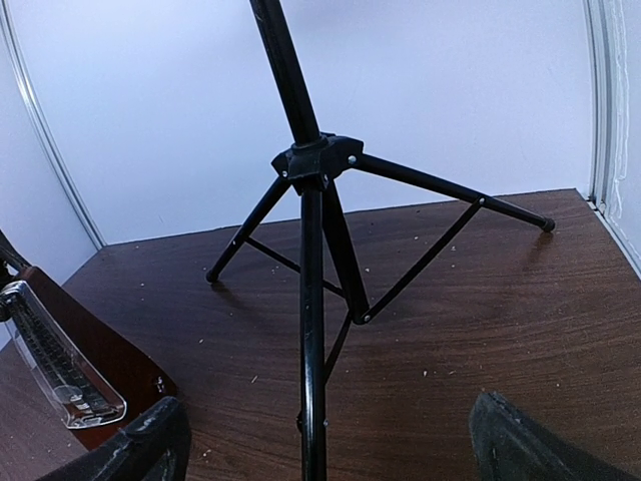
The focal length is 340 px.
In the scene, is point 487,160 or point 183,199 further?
point 183,199

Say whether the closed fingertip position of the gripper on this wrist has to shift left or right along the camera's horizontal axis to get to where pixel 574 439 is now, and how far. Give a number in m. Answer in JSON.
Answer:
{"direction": "right", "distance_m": 0.180}

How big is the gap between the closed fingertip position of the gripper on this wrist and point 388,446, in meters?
0.17

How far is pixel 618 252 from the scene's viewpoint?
0.30 meters

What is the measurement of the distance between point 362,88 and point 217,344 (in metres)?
0.40

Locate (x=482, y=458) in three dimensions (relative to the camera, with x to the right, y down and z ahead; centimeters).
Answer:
(4.7, 6.6, 7.9)

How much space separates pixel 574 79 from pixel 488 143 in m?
0.17

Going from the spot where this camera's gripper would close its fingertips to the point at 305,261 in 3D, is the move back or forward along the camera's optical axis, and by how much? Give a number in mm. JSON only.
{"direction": "forward", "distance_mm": 105}

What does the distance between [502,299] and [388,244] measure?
182mm

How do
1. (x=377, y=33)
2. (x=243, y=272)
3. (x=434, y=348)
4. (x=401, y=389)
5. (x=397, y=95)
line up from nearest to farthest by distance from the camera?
(x=401, y=389) < (x=434, y=348) < (x=377, y=33) < (x=397, y=95) < (x=243, y=272)

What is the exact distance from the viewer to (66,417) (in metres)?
0.21

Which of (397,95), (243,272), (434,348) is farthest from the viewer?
(243,272)

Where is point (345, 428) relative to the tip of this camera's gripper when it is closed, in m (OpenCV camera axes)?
(0.014, 0.100, 0.156)

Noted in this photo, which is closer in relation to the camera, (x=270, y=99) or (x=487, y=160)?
(x=487, y=160)

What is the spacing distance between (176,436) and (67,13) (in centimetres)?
88.3

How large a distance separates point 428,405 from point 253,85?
505 millimetres

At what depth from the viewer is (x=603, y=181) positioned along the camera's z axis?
15.75 inches

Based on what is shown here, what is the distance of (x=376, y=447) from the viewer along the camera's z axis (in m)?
0.23

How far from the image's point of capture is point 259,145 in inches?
22.14

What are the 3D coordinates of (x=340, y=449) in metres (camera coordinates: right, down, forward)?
(0.012, 0.166, 0.232)

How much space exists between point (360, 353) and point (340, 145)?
0.20 meters

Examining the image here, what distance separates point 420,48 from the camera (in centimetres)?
41.3

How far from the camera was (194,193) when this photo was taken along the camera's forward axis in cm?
65.6

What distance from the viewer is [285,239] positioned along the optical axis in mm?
549

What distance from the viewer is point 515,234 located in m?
0.39

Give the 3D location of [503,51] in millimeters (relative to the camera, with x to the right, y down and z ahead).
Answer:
(246, -258, 379)

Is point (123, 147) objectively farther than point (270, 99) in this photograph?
Yes
